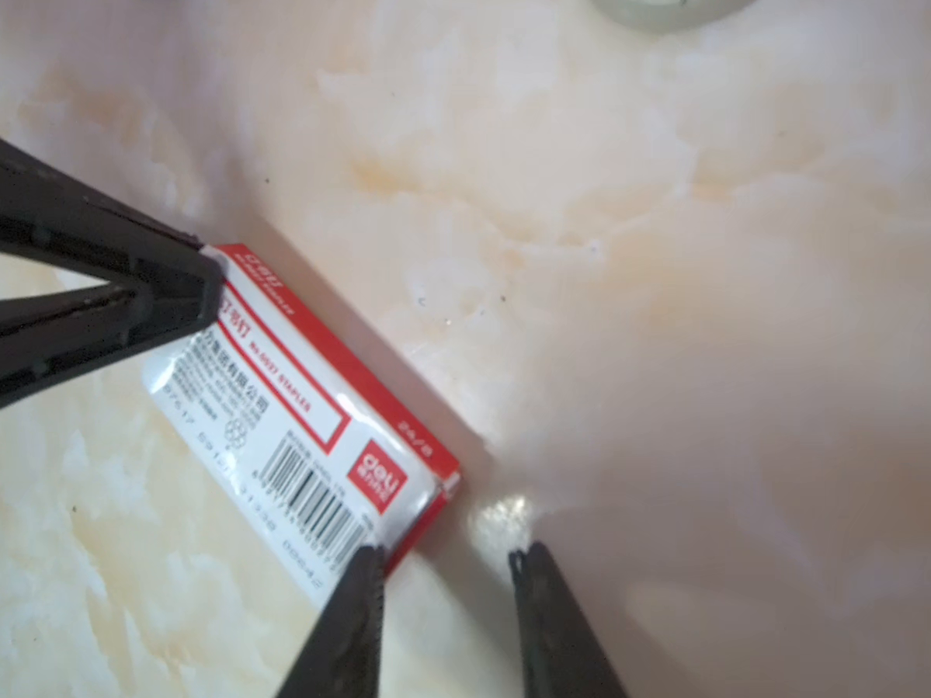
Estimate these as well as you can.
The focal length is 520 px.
do i go right to grab the red label at column 376, row 475?
nope

Distance from the jaw tips to the red label at column 376, row 475 along the approach axis? Report lengths in centimeters. A rough figure will do.
around 1 cm

